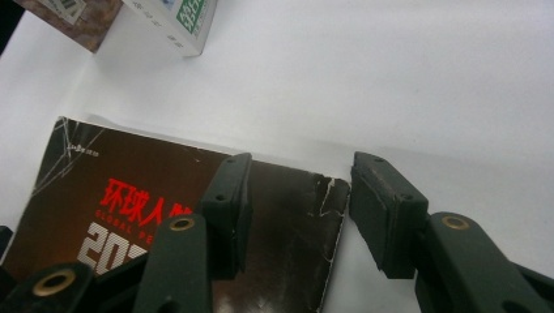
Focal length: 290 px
- distance camera to pixel <254, 283>: 11.3 centimeters
- distance camera to pixel <154, 46>: 20.2 centimeters
- distance camera to pixel <452, 178>: 9.9 centimeters
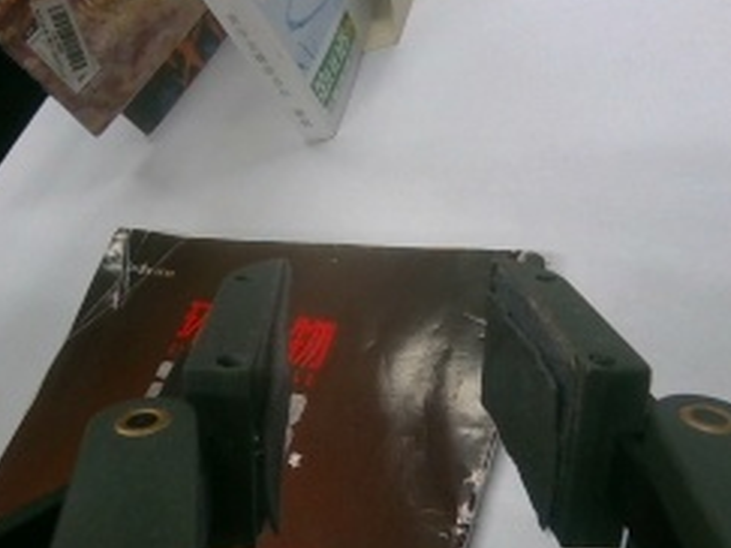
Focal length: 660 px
- distance camera to pixel <37, 435>: 26.8 centimeters
- distance camera to pixel <654, 152>: 20.4 centimeters
- distance camera to pixel <25, 444>: 26.8 centimeters
